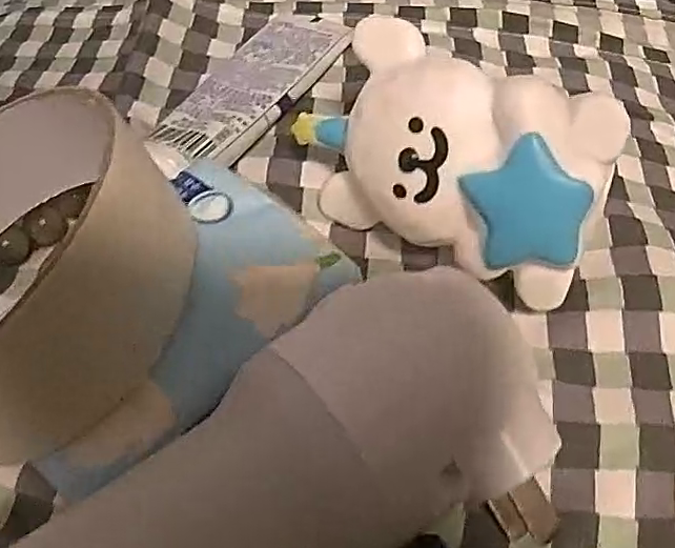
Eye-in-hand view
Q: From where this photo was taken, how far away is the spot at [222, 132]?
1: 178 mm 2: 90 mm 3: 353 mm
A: 1
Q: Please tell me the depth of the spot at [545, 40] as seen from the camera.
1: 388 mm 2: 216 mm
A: 2
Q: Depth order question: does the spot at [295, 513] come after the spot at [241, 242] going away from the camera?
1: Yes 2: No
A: 2
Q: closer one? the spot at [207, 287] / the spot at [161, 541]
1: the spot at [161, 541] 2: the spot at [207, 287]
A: 1
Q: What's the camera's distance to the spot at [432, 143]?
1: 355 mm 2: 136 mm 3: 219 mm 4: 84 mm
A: 2
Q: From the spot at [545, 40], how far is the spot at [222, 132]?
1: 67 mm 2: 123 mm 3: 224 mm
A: 2
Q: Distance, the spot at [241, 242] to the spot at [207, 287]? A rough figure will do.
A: 12 mm.
